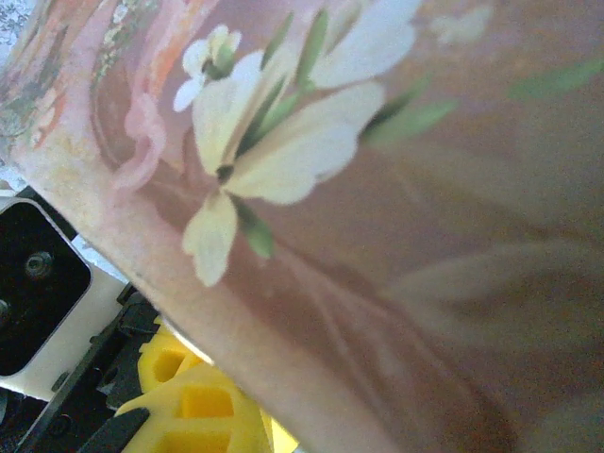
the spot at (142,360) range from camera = 12.3 cm
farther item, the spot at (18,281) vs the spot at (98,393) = the spot at (98,393)
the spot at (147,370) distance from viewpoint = 11.9 cm
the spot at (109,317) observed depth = 15.5 cm
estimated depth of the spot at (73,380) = 12.7 cm
